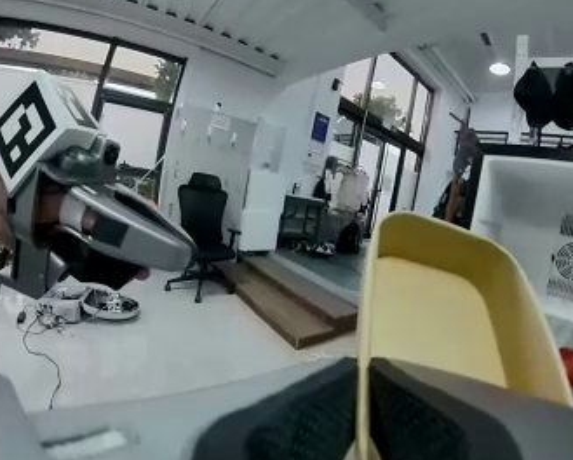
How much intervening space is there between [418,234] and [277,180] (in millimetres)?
3425

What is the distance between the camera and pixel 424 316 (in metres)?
0.145

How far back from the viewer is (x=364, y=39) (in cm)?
227.1

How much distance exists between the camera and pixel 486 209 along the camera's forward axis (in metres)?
0.375

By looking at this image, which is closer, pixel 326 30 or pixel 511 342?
pixel 511 342

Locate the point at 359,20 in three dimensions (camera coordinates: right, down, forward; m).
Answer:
(0.583, -2.052, 2.083)

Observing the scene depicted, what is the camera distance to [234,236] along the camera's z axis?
9.331 feet

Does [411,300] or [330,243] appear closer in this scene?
[411,300]

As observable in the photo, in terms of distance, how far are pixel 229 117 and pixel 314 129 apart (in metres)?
1.538

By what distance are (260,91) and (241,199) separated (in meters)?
1.640

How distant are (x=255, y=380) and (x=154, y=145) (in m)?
3.964

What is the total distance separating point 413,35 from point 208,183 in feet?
8.187

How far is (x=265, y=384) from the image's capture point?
84 mm

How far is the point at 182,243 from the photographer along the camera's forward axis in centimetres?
21.3

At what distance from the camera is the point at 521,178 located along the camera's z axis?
0.361 m

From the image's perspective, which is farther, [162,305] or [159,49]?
[159,49]

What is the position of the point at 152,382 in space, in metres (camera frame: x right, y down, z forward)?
(-0.783, 0.823, 1.356)

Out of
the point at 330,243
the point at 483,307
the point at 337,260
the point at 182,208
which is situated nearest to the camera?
the point at 483,307

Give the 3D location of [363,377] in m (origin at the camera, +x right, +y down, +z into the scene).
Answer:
(0.030, 0.064, 0.101)

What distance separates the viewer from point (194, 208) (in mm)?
2739

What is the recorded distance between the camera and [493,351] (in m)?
0.129

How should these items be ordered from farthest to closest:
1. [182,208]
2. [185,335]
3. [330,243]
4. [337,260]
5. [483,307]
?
1. [330,243]
2. [337,260]
3. [182,208]
4. [185,335]
5. [483,307]

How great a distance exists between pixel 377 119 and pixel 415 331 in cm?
565.3
